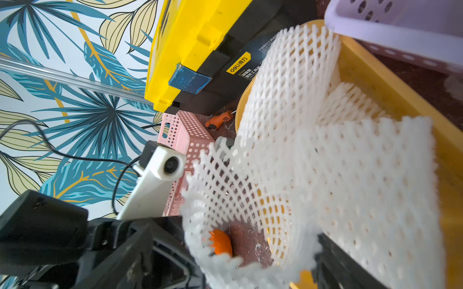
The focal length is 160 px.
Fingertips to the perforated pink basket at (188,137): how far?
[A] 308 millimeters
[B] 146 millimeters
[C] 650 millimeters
[A]
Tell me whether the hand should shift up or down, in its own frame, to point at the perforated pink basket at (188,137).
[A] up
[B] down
[B]
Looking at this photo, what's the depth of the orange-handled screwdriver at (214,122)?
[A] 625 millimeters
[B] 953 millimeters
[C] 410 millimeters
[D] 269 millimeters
[C]
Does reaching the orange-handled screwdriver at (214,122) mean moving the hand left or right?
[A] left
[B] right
[A]
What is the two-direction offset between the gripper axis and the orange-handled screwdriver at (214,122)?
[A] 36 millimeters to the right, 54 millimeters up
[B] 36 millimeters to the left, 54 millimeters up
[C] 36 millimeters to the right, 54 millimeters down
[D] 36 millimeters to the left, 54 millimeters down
[D]
